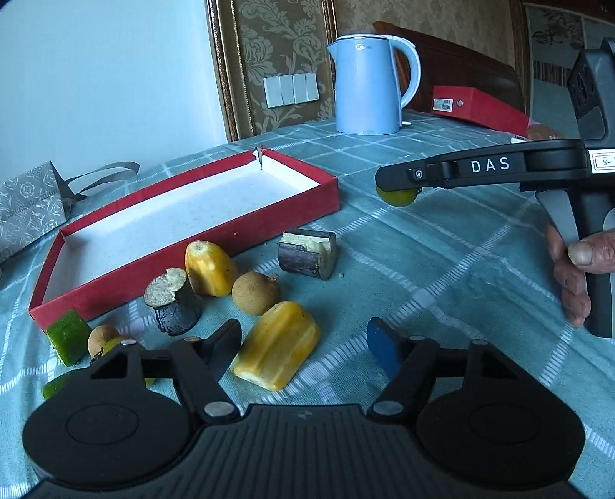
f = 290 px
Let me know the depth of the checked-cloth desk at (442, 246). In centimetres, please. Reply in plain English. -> 22.8 cm.
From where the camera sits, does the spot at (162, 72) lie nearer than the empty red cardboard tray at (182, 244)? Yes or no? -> no
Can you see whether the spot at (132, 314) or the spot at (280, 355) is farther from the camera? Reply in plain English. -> My answer is the spot at (132, 314).
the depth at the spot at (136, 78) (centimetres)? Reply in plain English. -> The spot at (136, 78) sits about 55.0 cm away.
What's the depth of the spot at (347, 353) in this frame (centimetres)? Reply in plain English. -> It's roughly 15.6 cm from the lens.
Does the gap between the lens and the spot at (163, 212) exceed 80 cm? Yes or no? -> no
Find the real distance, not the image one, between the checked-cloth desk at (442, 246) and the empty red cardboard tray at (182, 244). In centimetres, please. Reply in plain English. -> About 21.4 cm, straight-line.
